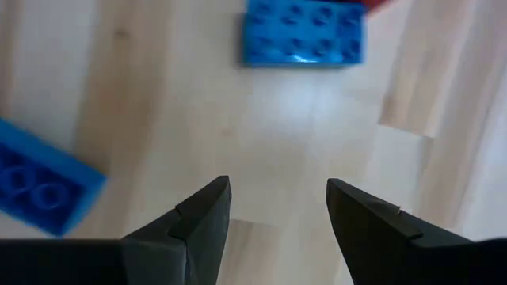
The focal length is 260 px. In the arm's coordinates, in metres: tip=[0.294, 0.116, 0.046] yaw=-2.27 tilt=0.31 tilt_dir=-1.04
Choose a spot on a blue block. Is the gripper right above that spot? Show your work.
Blue block: pixel (50, 185)
Going straight down, the gripper lands at: (265, 168)
Error right in the picture ≈ -0.110 m
Error up in the picture ≈ -0.003 m
Picture right, in the arm's axes = (cos(yaw), sin(yaw)) = (cos(-2.27), sin(-2.27)) = (-0.644, -0.765)
Picture up, in the arm's axes = (-sin(yaw), cos(yaw)) = (0.765, -0.644)
Move = error right × picture right + error up × picture up = -0.110 × (-0.644, -0.765) + (-0.003) × (0.765, -0.644) = (0.069, 0.086) m
Target = tip + move = (0.294, 0.116) + (0.069, 0.086) = (0.363, 0.202) m
Length of the move = √(0.069² + 0.086²) = 0.110 m
Lined up (within 0.02 m)? 0.110 ≥ 0.02, so no
